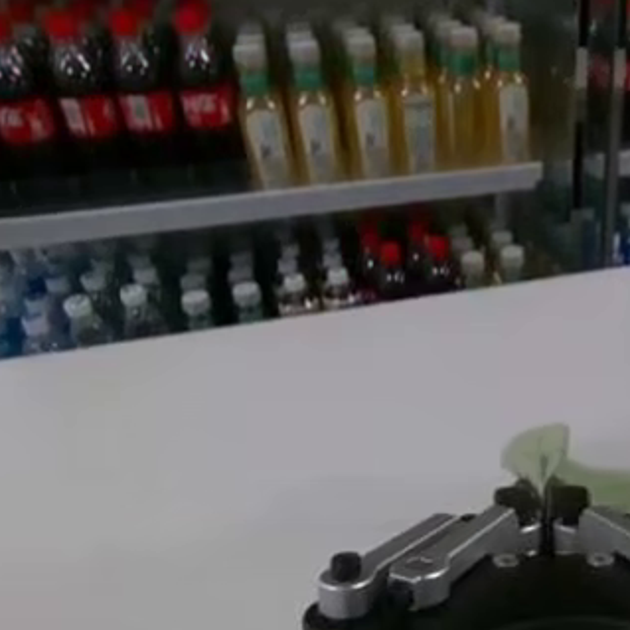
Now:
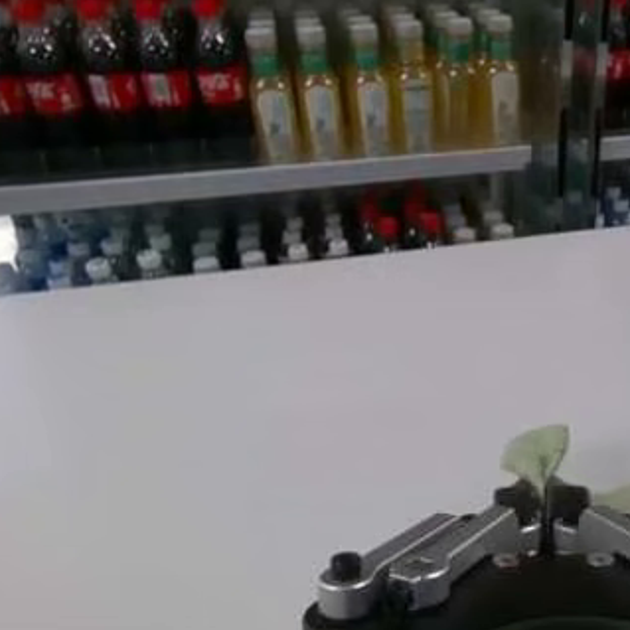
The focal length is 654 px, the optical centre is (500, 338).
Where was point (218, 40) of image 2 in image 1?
[203, 58]
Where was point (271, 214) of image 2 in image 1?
[265, 240]
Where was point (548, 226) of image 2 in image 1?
[560, 247]
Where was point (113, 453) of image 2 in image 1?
[62, 597]
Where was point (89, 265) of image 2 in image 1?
[68, 303]
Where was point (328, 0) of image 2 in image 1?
[322, 12]
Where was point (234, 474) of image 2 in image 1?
[218, 628]
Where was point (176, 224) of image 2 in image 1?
[162, 255]
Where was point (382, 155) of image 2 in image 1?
[382, 176]
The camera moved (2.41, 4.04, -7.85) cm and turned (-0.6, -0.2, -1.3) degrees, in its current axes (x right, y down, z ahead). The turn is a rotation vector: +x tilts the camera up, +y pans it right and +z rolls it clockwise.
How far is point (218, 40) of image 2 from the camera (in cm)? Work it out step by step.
In image 1: (203, 58)
Lens distortion: small
With the camera's turn undone = (203, 58) rotated by (0.6, 0.2, 1.3) degrees = (211, 44)
Parallax in x = 211 - 218 = -7 px, too small to triangulate
Depth ~ 92.0 cm
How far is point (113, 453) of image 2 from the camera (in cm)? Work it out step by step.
In image 1: (62, 597)
Lens distortion: small
With the camera's turn undone = (62, 597) rotated by (0.6, 0.2, 1.3) degrees = (61, 579)
Parallax in y = 579 - 453 = 126 px
Pixels from centre = 579 - 338 = 241 px
Depth = (focal length * move down - pixels from centre * move ahead) / parallax = (654 * 4.04 - 241 * (-7.85)) / 126 = (2642.16 - (-1891.85)) / 126 = 4534.01 / 126 = 36.0 cm
